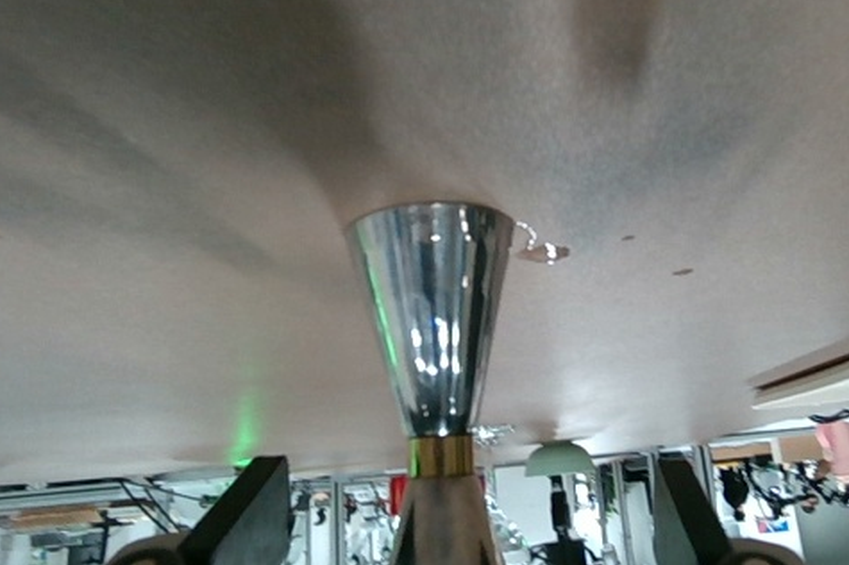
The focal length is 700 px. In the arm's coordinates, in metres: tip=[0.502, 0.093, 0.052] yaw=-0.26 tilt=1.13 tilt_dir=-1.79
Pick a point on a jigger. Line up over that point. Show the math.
Jigger: pixel (431, 258)
Where the gripper would land: (451, 258)
Offset right in the picture ≈ -0.002 m
Offset up in the picture ≈ 0.032 m
Picture right, in the arm's axes = (cos(yaw), sin(yaw)) = (cos(-0.26), sin(-0.26)) = (0.966, -0.257)
Picture up, in the arm's axes = (-sin(yaw), cos(yaw)) = (0.257, 0.966)
Move = offset right * picture right + offset up * picture up = -0.002 * (0.966, -0.257) + 0.032 * (0.257, 0.966) = (0.006, 0.031) m
Goal = tip + move = (0.502, 0.093) + (0.006, 0.031) = (0.508, 0.124) m
Distance to move = sqrt(0.006^2 + 0.031^2) = 0.032 m
Lined up already (within 0.02 m)? 0.032 >= 0.02, so no
